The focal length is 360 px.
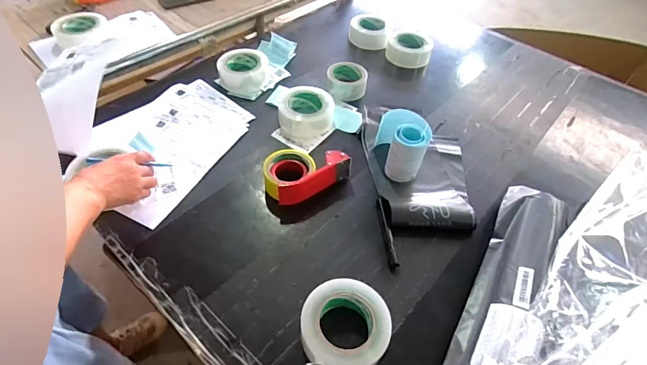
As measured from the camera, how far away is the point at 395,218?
0.65 meters

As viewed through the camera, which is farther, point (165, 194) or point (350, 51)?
point (350, 51)

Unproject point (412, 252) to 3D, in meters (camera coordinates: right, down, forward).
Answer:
(0.159, 0.125, 0.656)

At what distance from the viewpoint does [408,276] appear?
0.62 metres

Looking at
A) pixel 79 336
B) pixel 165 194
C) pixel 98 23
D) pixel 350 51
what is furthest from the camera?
pixel 350 51

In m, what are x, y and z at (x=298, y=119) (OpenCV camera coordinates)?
(-0.054, -0.137, 0.800)

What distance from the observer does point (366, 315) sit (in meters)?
0.55

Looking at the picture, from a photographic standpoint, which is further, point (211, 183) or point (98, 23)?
point (98, 23)

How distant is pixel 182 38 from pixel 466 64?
0.80 metres

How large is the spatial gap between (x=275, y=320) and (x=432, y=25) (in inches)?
58.48

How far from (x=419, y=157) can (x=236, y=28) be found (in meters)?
0.70

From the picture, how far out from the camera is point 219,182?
71.0cm

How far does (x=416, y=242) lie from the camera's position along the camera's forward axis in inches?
26.47

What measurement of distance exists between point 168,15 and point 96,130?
509 millimetres

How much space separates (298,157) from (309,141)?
0.336 ft

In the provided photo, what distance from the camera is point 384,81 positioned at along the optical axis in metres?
1.11

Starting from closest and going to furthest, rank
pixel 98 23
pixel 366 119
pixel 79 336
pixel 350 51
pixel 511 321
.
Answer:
pixel 511 321 → pixel 79 336 → pixel 366 119 → pixel 98 23 → pixel 350 51

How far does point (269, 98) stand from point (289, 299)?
524 millimetres

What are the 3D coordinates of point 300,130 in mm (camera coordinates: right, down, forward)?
(-52, -114, 806)

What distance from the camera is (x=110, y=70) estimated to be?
2.788 ft

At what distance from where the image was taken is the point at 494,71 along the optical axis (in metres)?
1.07

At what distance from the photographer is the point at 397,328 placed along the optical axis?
55.0 cm
